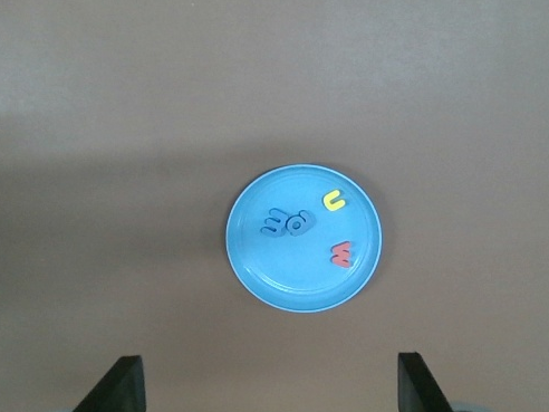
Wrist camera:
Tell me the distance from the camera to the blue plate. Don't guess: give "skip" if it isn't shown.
58.4 centimeters
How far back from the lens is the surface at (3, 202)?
60.2 centimeters
